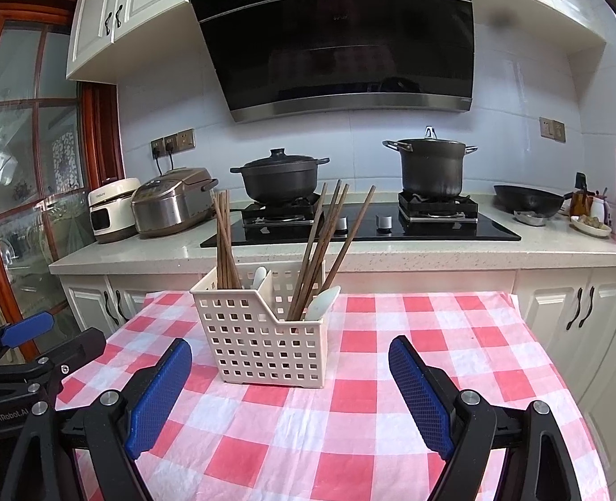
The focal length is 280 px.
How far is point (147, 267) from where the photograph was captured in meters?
0.62

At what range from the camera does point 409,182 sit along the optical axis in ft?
2.39

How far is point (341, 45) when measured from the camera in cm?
70.8

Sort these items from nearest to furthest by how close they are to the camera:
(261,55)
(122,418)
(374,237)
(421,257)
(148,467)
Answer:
(122,418) → (148,467) → (421,257) → (374,237) → (261,55)

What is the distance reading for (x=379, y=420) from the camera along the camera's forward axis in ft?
0.85

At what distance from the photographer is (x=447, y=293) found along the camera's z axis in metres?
0.52

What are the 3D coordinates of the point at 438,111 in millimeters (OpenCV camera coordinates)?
(517, -553, 903)

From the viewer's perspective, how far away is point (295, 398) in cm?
30.6

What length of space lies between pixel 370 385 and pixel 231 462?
0.639 feet

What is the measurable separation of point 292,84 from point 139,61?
855 mm

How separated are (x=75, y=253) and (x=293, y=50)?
1162 mm

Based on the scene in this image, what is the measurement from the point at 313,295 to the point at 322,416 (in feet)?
0.50

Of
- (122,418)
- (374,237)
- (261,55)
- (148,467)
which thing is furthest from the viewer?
(261,55)

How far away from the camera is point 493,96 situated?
822mm

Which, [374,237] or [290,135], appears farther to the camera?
[290,135]

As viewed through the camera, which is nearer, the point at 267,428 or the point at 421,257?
the point at 267,428

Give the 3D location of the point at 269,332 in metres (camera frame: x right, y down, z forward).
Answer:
(-0.043, 0.091, 0.295)

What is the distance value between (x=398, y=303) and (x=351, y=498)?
14.97 inches

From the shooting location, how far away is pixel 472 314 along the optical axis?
431 mm

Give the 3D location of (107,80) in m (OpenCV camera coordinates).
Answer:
(-1.014, -0.919, 0.939)

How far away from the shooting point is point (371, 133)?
98.4 centimetres

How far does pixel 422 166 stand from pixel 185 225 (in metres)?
0.76

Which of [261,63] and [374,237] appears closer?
[374,237]
